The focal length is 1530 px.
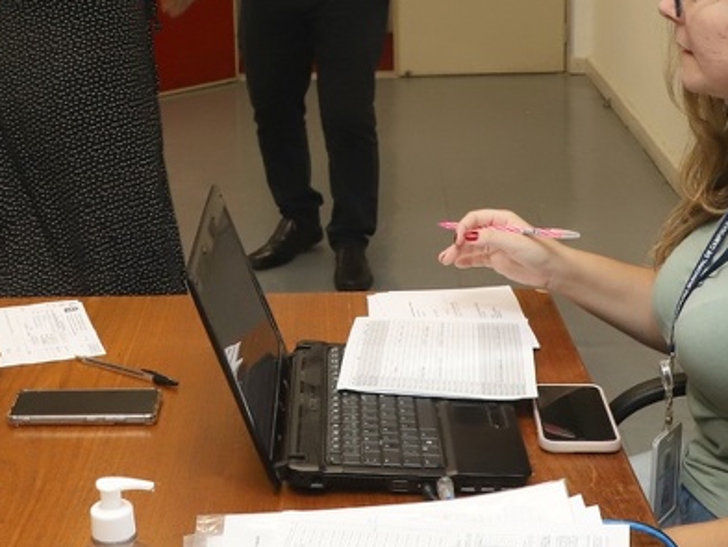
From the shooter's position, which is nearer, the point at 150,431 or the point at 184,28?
the point at 150,431

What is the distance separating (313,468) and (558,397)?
35 cm

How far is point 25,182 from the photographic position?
335 cm

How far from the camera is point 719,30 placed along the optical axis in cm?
164

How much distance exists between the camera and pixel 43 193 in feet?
11.0

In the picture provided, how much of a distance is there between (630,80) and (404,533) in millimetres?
5237

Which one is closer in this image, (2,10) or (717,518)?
(717,518)

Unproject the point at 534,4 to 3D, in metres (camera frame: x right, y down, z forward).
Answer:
(0.84, -1.34, 7.74)

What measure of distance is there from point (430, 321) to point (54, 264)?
1.60m

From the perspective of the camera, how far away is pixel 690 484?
1.79 metres

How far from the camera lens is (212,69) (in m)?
7.72

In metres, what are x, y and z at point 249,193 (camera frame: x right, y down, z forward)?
(-0.42, -0.29, 5.59)

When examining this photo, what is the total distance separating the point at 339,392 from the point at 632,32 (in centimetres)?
480

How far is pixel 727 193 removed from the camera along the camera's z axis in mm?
1863

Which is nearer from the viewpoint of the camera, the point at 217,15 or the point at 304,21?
the point at 304,21

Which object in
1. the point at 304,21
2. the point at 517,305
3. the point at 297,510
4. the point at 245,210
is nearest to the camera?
the point at 297,510

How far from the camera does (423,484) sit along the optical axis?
60.3 inches

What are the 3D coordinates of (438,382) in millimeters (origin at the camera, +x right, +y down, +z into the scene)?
(82, 124, 1780)

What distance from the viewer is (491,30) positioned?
776 centimetres

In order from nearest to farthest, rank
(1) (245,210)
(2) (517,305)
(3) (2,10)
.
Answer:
(2) (517,305) < (3) (2,10) < (1) (245,210)

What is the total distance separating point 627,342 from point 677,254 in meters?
2.11

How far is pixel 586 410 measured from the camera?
1713 mm

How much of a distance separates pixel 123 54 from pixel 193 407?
1746mm
